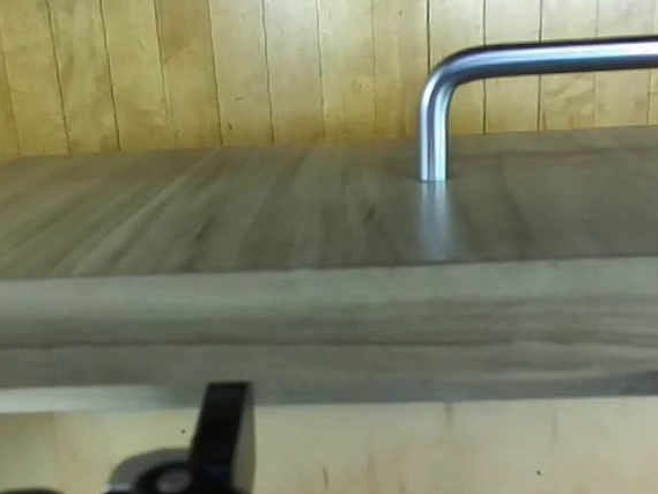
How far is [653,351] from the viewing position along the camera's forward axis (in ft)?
0.453

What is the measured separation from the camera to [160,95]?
944 millimetres

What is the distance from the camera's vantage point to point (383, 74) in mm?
926

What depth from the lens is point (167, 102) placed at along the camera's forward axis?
945 millimetres

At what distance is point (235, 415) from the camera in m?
0.135

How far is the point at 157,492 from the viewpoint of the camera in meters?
0.111

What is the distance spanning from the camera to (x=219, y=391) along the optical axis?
0.143 m

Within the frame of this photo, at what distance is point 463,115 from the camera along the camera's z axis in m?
0.908

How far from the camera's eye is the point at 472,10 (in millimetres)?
910
